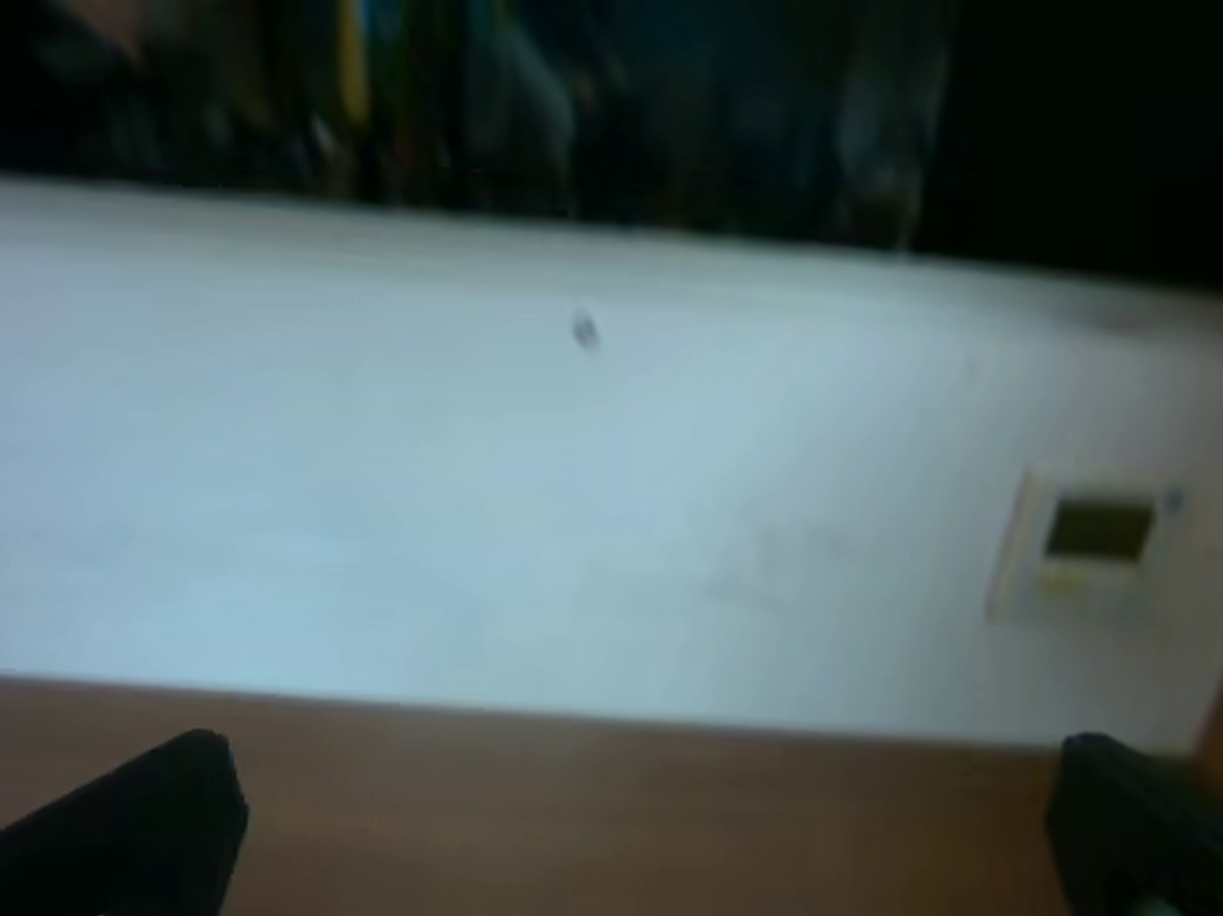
<question>Width across the small pale plate, please. Use inches.</question>
<answer>5.3</answer>
